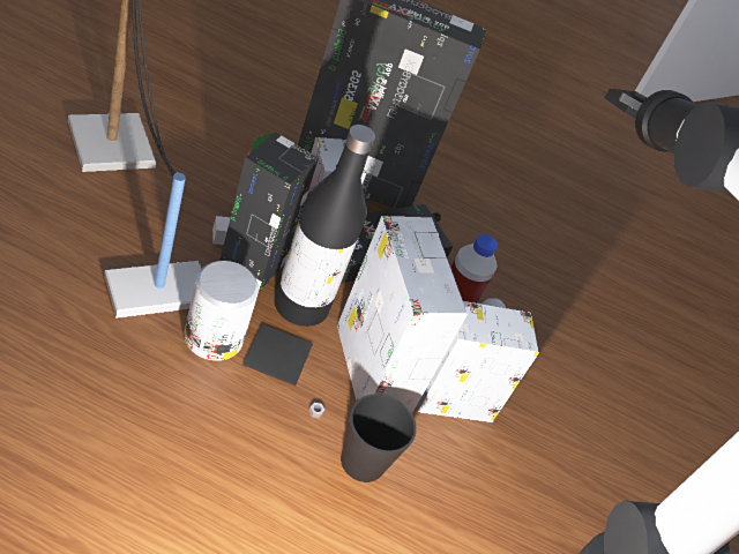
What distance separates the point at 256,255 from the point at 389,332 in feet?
0.77

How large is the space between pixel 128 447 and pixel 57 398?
0.10 meters

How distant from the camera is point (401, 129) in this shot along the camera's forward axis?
4.446ft

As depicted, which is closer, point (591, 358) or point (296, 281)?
point (296, 281)

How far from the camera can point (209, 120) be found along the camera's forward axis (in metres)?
1.47

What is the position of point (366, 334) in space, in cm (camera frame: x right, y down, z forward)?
(-0.4, 7.0, 116.3)

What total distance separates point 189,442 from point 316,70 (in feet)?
2.56

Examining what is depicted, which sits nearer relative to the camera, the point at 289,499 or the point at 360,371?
the point at 289,499

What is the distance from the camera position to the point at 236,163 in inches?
56.15

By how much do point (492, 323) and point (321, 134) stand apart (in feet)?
1.41

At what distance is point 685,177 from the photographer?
102.6 cm

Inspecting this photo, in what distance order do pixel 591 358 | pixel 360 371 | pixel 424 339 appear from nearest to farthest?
pixel 424 339
pixel 360 371
pixel 591 358

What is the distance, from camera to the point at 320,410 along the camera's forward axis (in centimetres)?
116.7

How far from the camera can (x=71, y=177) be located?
131.3cm

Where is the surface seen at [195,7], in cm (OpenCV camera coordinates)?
(-30.3, -47.1, 166.4)

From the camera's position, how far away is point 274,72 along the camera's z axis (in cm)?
160.3

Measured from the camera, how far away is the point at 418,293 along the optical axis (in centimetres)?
105.1

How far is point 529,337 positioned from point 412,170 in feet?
1.21

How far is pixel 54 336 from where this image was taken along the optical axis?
1.14m

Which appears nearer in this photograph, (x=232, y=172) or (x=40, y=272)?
(x=40, y=272)

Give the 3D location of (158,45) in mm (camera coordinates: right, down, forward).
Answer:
(-346, -380, 1563)

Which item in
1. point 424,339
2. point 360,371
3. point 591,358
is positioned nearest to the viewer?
point 424,339

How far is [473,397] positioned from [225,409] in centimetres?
30.7
